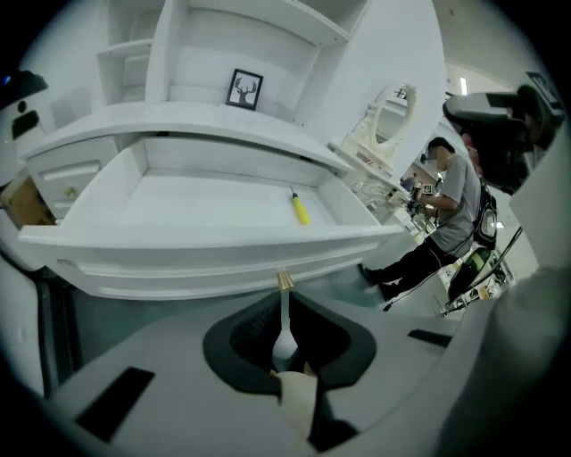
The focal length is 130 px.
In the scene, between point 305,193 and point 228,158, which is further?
point 305,193

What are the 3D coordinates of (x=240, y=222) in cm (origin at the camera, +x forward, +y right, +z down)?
(26.4, -9.1, -0.7)

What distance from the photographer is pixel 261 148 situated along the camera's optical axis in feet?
1.08

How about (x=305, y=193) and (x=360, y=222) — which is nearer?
(x=360, y=222)

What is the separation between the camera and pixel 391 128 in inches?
40.10

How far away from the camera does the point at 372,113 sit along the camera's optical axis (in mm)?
796

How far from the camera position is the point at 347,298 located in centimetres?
98.9

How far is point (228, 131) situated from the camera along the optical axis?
222 millimetres

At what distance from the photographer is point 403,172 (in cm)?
157.6

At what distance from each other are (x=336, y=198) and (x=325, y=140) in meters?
0.79

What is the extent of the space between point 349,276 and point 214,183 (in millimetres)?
1294

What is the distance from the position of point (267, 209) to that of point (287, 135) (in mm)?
271

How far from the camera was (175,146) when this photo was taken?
235 millimetres

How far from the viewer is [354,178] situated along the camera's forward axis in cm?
82.3

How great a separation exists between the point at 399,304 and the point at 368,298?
596 mm

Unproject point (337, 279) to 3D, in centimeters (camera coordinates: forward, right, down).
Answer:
(108.6, 45.2, 46.7)

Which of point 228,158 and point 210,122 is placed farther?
point 228,158

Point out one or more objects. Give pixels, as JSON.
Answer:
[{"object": "small brass knob", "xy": [284, 280]}]
